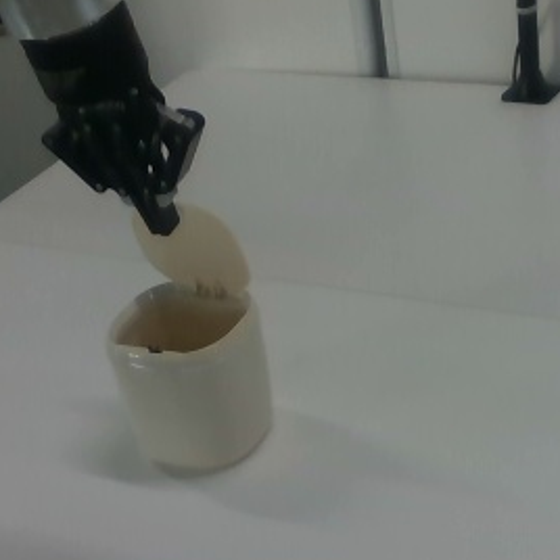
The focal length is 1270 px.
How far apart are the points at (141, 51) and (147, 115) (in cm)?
4.4
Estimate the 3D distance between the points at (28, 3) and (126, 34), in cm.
7.2
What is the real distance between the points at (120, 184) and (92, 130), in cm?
5.2
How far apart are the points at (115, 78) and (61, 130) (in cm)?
9.6
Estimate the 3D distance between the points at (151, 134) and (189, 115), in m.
0.03
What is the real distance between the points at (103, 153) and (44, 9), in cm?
12.9
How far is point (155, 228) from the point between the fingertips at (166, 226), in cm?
1.0
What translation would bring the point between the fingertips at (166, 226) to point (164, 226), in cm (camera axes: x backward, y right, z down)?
1.6, 0.1, 0.2
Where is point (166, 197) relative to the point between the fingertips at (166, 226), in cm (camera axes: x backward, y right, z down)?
2.9, 0.4, -1.9
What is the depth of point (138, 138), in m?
0.90
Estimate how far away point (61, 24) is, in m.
0.81
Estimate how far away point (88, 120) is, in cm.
89.5
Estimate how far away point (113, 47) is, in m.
0.84
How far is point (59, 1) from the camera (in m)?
0.81
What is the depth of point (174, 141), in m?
0.88
